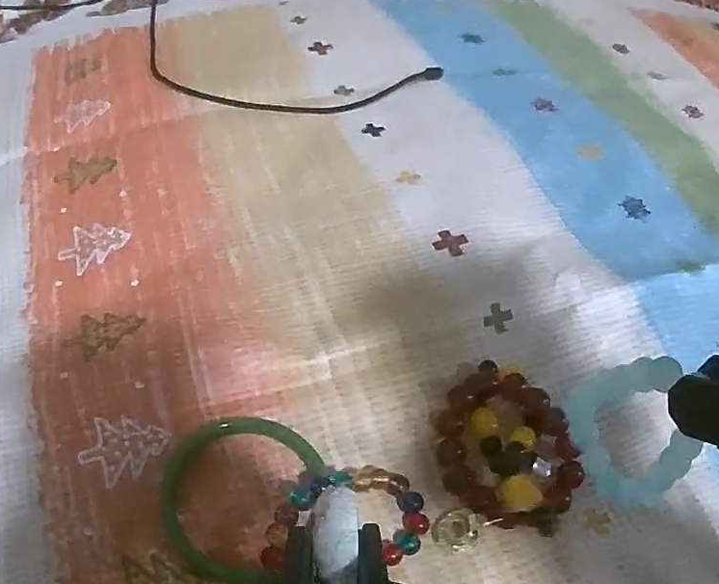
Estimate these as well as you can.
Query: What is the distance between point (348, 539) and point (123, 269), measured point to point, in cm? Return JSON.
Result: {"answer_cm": 24.0}
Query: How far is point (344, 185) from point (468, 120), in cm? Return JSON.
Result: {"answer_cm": 12.0}
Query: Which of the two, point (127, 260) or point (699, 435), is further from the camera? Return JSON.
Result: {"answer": "point (127, 260)"}
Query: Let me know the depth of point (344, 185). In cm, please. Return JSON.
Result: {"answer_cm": 35.6}
